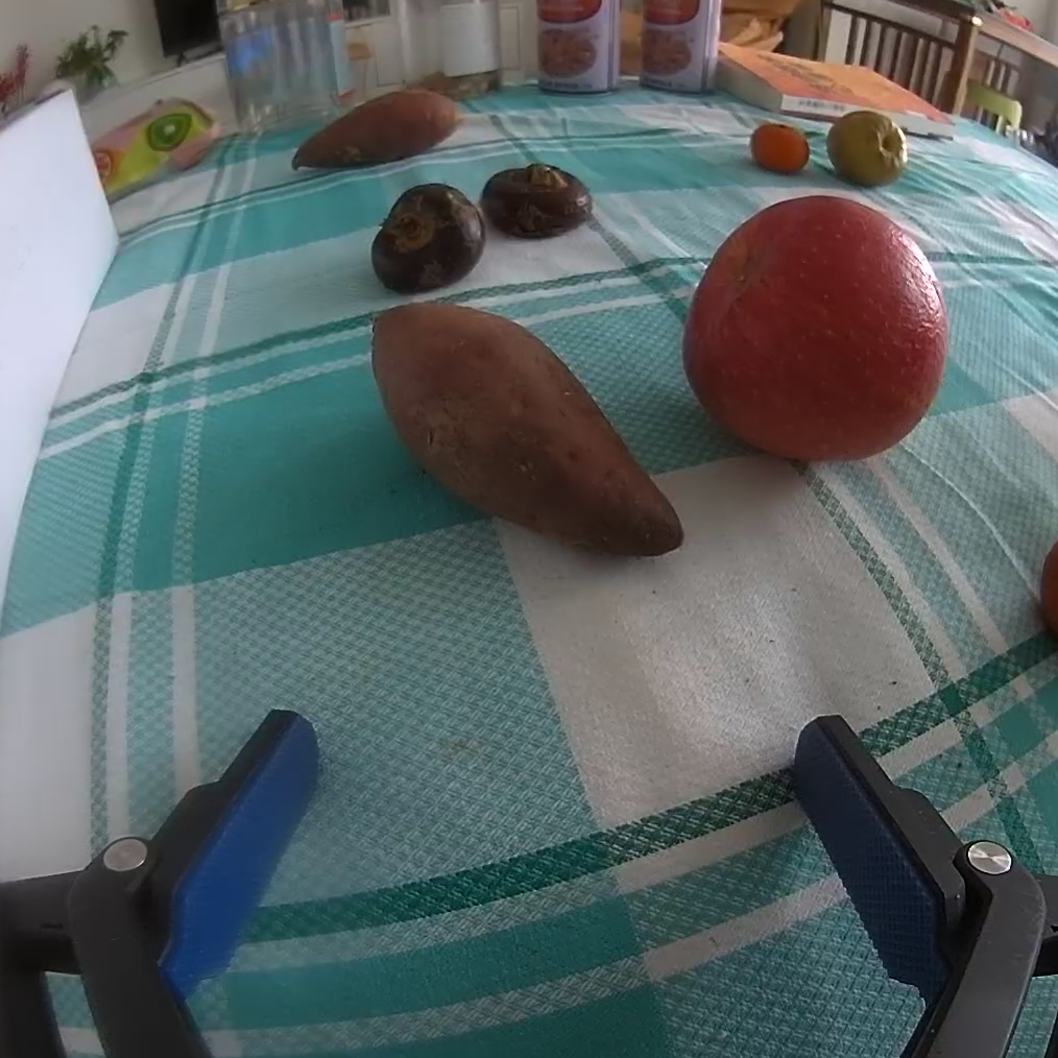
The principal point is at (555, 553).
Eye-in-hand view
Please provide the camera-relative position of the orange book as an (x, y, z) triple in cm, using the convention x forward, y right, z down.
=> (38.5, 17.6, -36.0)
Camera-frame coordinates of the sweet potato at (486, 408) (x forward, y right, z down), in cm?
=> (12.7, -1.3, -2.7)
